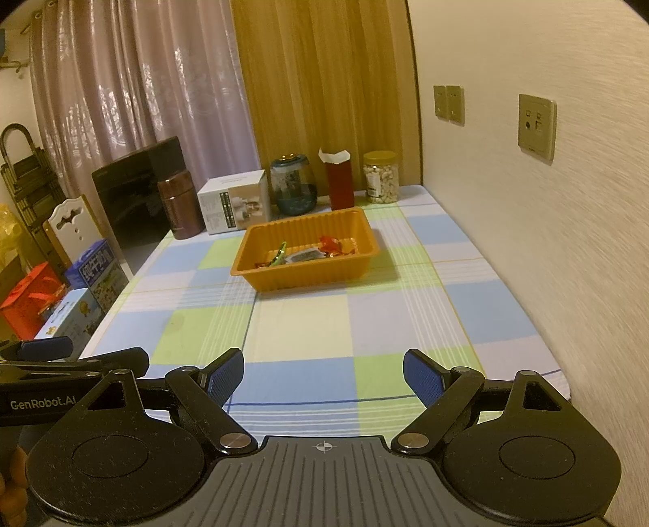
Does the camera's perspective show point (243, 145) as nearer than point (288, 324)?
No

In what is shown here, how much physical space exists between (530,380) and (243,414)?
36.9cm

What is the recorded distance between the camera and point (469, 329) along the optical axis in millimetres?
426

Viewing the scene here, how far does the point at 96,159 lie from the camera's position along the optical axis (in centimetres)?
152.2

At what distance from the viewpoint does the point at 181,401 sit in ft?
0.232

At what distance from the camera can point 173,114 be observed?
1478 millimetres

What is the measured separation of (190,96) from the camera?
55.60 inches

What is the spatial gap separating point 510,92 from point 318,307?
0.492 metres

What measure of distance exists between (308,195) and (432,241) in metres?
0.373

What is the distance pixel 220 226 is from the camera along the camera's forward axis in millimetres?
831

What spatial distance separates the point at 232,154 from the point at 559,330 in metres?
1.792

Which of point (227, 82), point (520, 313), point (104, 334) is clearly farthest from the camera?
point (227, 82)

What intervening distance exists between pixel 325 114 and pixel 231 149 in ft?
3.433

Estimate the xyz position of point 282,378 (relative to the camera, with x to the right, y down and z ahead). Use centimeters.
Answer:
(-5.9, 13.9, 41.0)

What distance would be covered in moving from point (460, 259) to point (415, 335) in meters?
0.235

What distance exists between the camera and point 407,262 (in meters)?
0.595

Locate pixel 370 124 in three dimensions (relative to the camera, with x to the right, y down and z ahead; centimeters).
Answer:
(13.8, -46.7, 82.3)

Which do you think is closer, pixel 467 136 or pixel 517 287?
pixel 517 287

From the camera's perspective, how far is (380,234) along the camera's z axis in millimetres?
703

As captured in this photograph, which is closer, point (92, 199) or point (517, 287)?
point (517, 287)

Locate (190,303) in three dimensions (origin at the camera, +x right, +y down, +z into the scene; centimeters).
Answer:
(-27.8, 4.8, 58.8)

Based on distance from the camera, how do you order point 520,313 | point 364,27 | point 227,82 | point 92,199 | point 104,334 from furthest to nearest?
point 92,199 → point 227,82 → point 364,27 → point 104,334 → point 520,313

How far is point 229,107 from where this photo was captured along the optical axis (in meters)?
1.473
